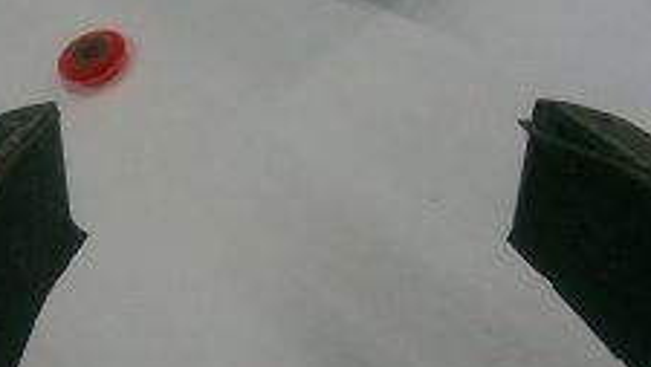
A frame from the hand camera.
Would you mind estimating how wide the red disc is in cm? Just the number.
2.9

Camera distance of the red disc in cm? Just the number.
25.0

